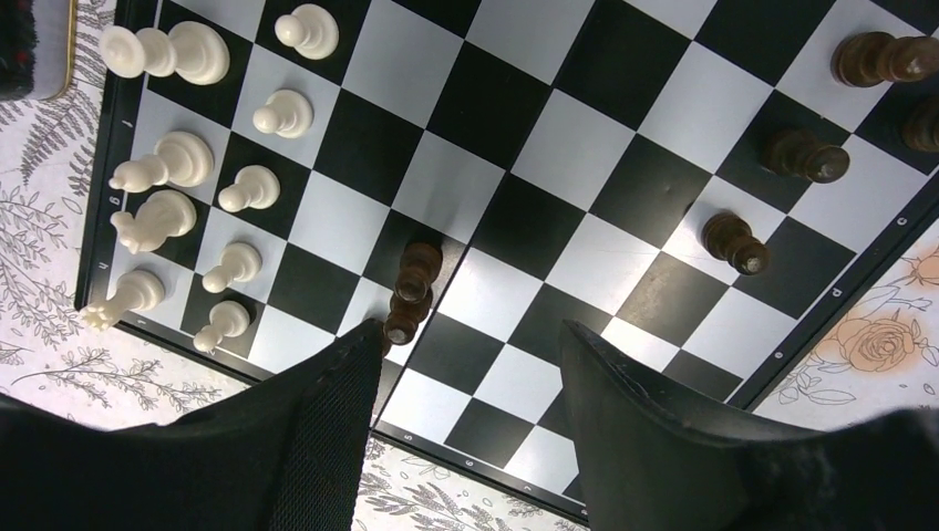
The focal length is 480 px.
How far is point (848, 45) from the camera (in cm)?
14.4
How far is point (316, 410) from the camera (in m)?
0.087
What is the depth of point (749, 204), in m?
0.167
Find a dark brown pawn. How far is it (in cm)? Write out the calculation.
Location: (800, 155)
Endpoints: (768, 147), (848, 163)
Size in pixels = sqrt((848 - 768)**2 + (163 - 147)**2) = 82 px
Real size ~ 2.4 cm
Distance = focal length * real size / size in pixels = 480 * 2.4 / 82 = 14.0 cm
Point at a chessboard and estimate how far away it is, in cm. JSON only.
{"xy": [539, 135], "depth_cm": 16.3}
